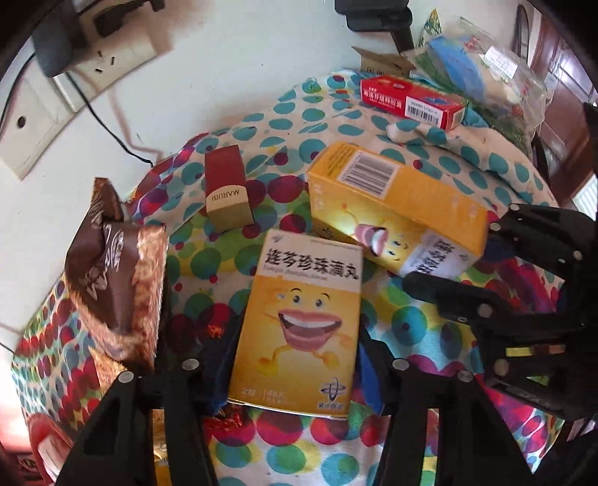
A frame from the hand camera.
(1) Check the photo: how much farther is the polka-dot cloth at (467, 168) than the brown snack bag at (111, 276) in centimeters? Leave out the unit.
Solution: 7.6
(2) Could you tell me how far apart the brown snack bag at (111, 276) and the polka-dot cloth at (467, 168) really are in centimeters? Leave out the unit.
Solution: 28.9
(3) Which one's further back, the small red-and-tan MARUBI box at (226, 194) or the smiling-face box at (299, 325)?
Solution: small red-and-tan MARUBI box
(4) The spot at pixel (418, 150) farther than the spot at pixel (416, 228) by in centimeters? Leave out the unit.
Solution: 9.3
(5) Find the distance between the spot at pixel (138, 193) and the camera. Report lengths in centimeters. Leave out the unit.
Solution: 18.9
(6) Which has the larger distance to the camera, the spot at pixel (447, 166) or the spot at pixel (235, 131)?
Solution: spot at pixel (235, 131)
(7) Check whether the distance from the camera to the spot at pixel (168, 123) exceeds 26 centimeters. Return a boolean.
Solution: False
